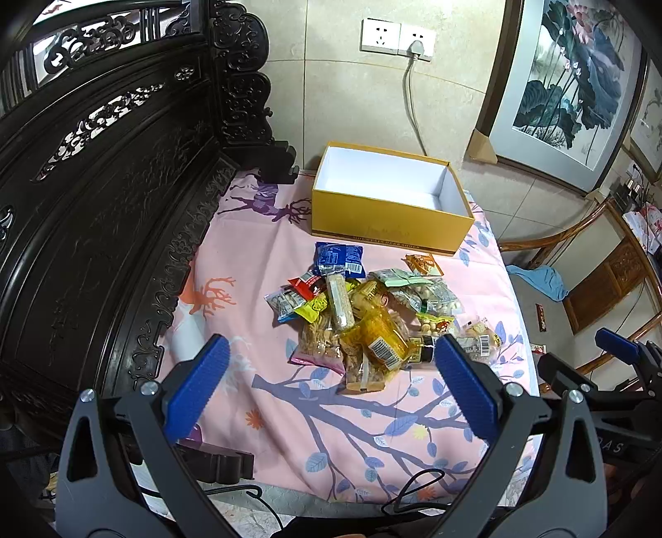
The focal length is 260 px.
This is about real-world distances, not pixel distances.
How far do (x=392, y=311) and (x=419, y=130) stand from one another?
0.492m

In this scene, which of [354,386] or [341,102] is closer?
[354,386]

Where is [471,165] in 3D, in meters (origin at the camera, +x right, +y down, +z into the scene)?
(0.439, -0.305, 0.660)

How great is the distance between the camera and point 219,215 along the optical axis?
1.881 feet

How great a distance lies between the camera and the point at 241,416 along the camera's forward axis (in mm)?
314

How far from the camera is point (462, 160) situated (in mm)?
653

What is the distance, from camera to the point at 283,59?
460 mm

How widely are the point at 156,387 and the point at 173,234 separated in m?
0.414

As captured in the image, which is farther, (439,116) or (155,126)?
(439,116)

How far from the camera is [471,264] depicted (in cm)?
52.6

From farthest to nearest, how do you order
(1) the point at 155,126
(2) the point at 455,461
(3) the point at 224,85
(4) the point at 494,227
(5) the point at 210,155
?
(4) the point at 494,227 > (5) the point at 210,155 > (3) the point at 224,85 > (1) the point at 155,126 > (2) the point at 455,461

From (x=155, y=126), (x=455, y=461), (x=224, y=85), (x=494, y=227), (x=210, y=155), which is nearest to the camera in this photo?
(x=455, y=461)

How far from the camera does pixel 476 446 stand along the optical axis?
0.287m

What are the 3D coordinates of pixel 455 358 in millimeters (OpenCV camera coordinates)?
(52, 40, 92)

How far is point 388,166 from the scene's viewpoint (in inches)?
24.56

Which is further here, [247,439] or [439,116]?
[439,116]

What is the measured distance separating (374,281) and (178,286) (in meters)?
0.340

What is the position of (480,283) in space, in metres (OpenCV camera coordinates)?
(0.334, 0.044, 0.494)

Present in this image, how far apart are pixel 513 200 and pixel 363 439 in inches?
35.52

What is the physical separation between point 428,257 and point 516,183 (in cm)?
54.1

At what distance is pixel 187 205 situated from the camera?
444mm

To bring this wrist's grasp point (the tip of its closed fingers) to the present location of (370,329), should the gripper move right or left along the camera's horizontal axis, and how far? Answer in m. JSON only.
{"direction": "right", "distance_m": 0.057}

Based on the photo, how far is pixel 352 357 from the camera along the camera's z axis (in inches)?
14.45

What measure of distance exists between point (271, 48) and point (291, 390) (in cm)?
71.6

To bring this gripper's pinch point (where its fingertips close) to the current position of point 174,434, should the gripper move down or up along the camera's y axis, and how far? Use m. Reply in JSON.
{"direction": "down", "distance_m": 0.022}

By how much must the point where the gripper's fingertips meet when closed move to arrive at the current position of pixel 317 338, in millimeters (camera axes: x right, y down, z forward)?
(-21, 81, 251)

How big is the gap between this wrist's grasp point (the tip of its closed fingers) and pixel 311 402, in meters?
0.275
